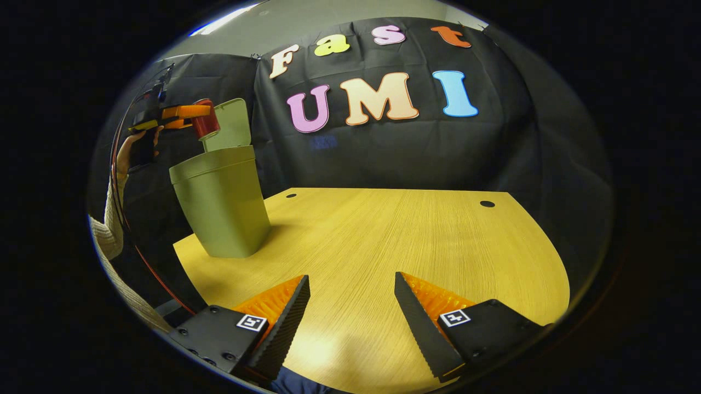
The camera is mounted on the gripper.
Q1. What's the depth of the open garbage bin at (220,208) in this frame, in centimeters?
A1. 32.6 cm

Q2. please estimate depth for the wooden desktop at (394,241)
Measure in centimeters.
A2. 40.6 cm

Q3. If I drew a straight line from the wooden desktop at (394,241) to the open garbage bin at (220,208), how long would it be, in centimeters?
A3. 40.8 cm

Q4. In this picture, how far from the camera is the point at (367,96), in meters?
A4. 0.675 m

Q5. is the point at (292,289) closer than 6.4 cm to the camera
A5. no

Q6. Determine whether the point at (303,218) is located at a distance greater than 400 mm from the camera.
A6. yes

